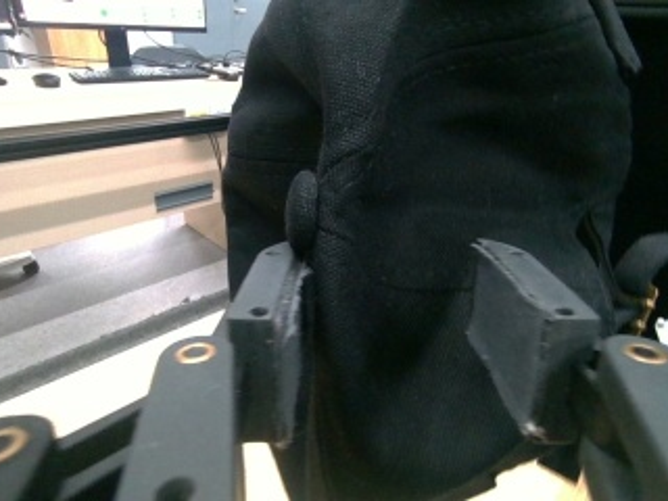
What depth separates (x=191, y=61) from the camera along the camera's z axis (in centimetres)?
182.6

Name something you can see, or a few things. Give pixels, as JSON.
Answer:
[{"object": "cap", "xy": [441, 157]}]

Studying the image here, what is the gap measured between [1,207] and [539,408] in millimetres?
1442

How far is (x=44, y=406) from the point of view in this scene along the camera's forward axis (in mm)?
465

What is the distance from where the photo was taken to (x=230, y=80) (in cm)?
161.0

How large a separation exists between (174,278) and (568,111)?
1718mm

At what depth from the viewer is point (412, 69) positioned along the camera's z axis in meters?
0.15

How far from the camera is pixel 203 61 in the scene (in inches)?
72.63

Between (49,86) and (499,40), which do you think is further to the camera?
(49,86)

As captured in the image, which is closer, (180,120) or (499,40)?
(499,40)

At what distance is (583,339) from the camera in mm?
79

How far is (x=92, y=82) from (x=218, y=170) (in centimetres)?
44.8

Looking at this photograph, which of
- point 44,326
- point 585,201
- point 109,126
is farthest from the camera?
point 44,326

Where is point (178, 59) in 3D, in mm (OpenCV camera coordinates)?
(-633, -778, 1851)

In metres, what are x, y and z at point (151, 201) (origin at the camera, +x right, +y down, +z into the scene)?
(-0.584, -0.157, 1.459)

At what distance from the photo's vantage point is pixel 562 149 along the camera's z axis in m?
0.16

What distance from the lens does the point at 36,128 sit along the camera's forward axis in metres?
1.04

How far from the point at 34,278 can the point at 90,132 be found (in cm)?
89.7
